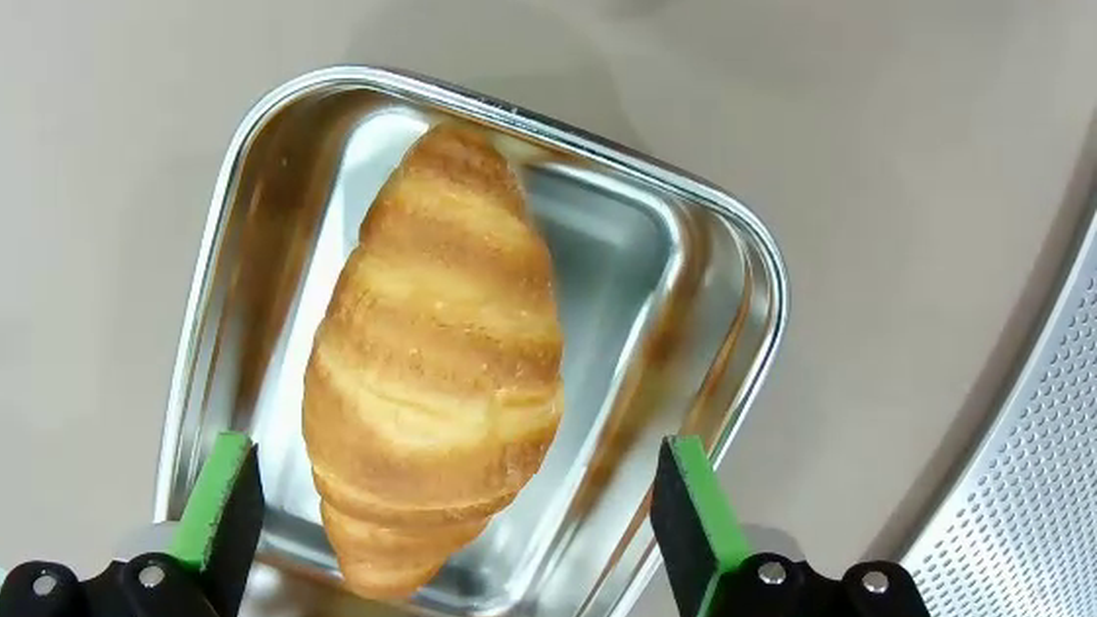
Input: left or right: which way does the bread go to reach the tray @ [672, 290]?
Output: right
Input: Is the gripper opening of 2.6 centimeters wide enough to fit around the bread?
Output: no
